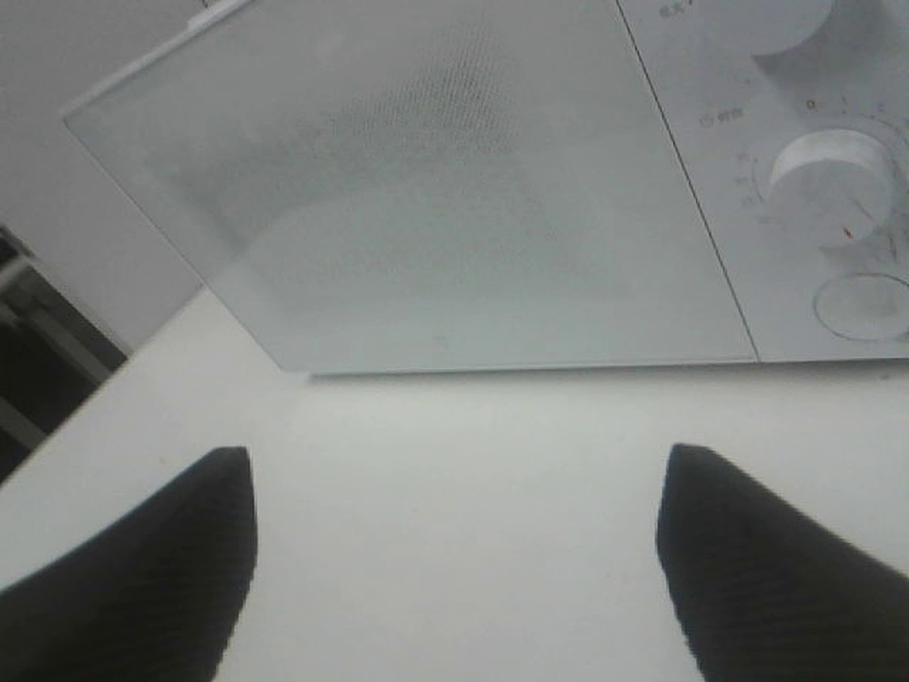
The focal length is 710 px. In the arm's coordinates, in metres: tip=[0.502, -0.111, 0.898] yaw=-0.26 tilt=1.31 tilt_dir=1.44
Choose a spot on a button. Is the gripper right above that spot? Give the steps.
Button: at (864, 306)
Spot straight below the gripper: below the picture
Error right in the picture ≈ 0.116 m
Error up in the picture ≈ 0.141 m
Picture right, in the arm's axes = (cos(yaw), sin(yaw)) = (cos(-0.26), sin(-0.26)) = (0.966, -0.257)
Picture up, in the arm's axes = (-sin(yaw), cos(yaw)) = (0.257, 0.966)
Move = error right × picture right + error up × picture up = 0.116 × (0.966, -0.257) + 0.141 × (0.257, 0.966) = (0.148, 0.106) m
Goal = tip + move = (0.502, -0.111) + (0.148, 0.106) = (0.650, -0.005) m
Length of the move = √(0.148² + 0.106²) = 0.182 m
Lined up (within 0.02 m)? 0.182 ≥ 0.02, so no
